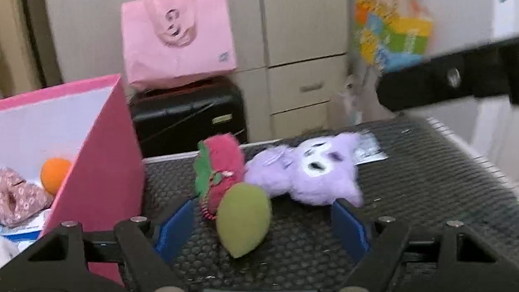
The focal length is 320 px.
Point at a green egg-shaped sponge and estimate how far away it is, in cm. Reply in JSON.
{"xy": [245, 209], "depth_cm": 22.1}
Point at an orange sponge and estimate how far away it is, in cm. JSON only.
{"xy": [55, 169], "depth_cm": 26.8}
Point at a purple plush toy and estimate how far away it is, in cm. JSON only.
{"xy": [317, 171], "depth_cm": 25.1}
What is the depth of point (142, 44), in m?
0.82
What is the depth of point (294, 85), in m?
1.17
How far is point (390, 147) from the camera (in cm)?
32.9
